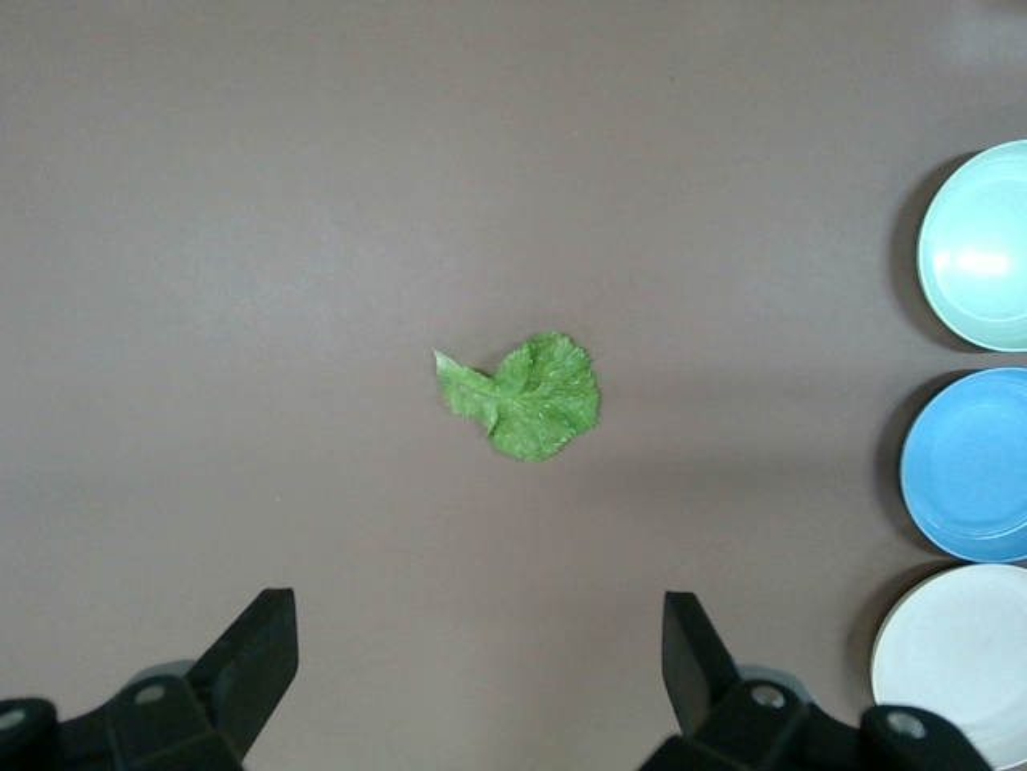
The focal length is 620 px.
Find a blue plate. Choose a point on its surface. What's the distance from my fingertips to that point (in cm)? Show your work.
Where the fingertips would meet: pixel (479, 627), depth ≈ 16.4 cm
Blue plate: pixel (965, 453), depth ≈ 62.0 cm
Ahead = object depth − fingertip depth = 62.0 − 16.4 = 45.6 cm
Right of the fingertips ≈ 46.0 cm
Down from the fingertips ≈ -0.1 cm
Total distance = √(ahead² + right² + down²) = √(45.6² + 46.0² + (-0.1)²) = 64.8 cm
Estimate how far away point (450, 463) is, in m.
0.629
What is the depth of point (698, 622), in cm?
13.3
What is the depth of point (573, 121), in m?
0.596
